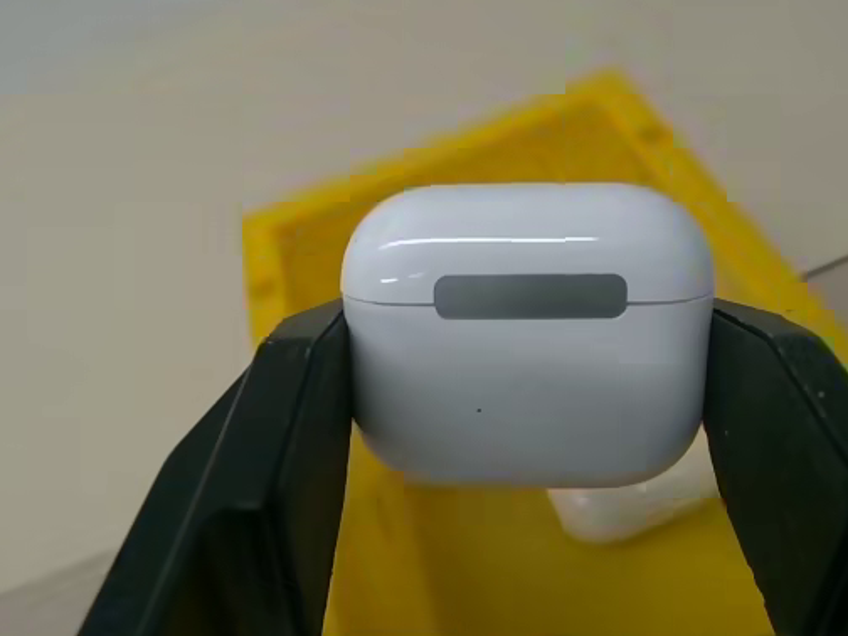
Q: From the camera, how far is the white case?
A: 8.5cm
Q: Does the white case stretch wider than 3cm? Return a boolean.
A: true
